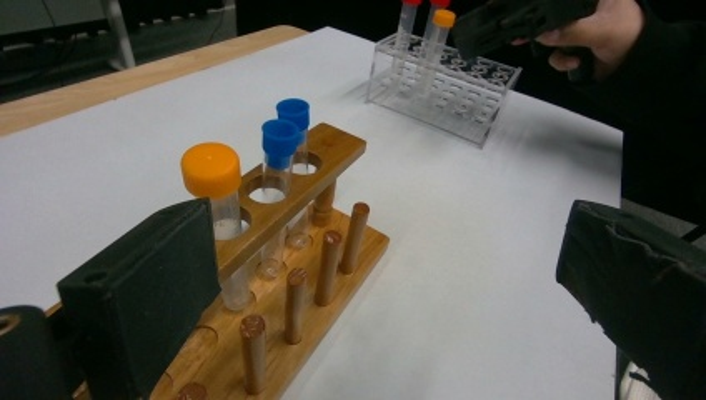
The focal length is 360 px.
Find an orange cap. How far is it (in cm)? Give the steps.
Position in the image: (212, 177)
Opposite edges: (182, 170), (238, 170)
Apparent span = 238 - 182 = 56 px
Real span ≈ 1.9 cm
Depth = focal length · real span / apparent span = 360 · 1.9 / 56 = 12.2 cm
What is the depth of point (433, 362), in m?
0.218
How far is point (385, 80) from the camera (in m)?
0.453
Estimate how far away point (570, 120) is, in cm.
49.8
